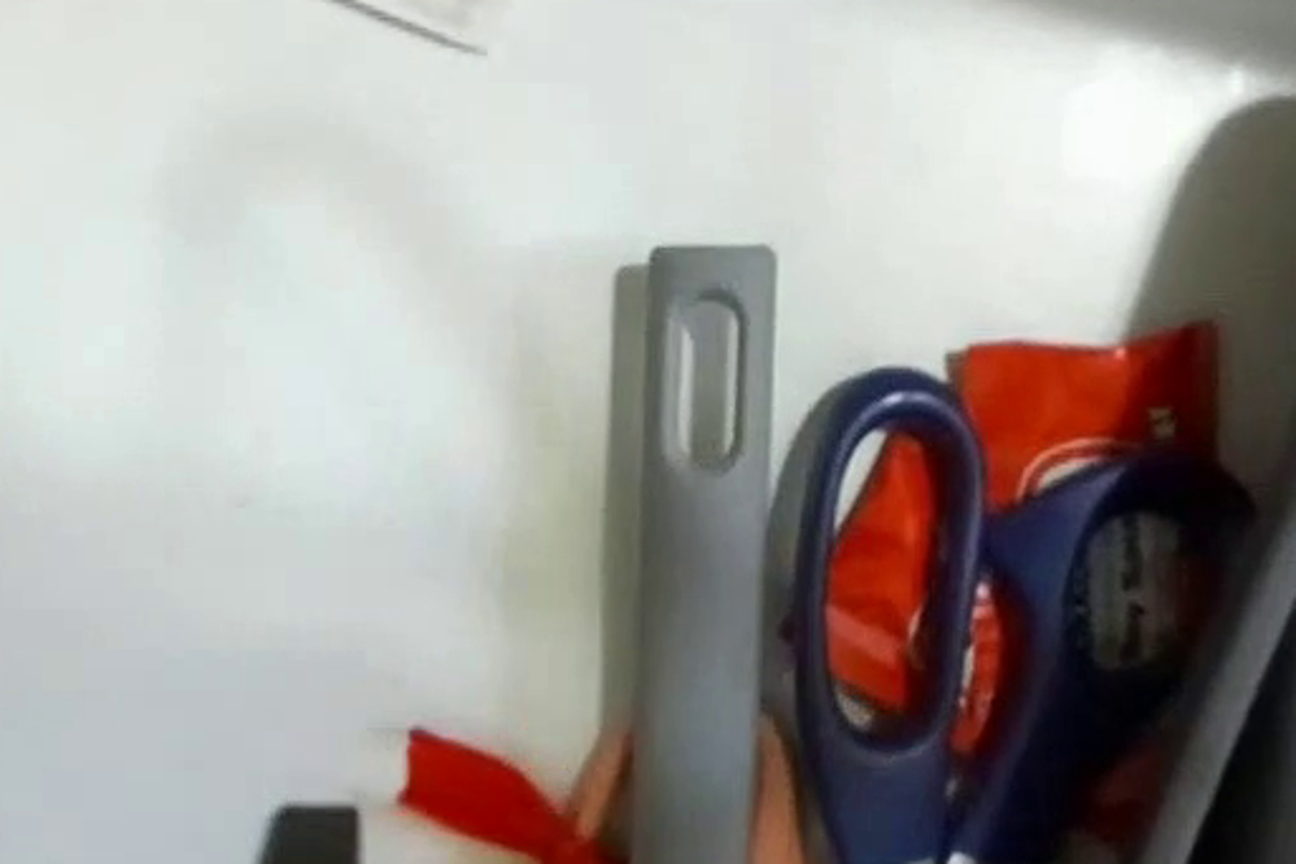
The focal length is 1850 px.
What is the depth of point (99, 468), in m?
0.31
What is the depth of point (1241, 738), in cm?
27.4
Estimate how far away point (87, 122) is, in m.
0.30
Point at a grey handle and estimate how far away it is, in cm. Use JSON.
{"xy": [706, 281], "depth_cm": 28.7}
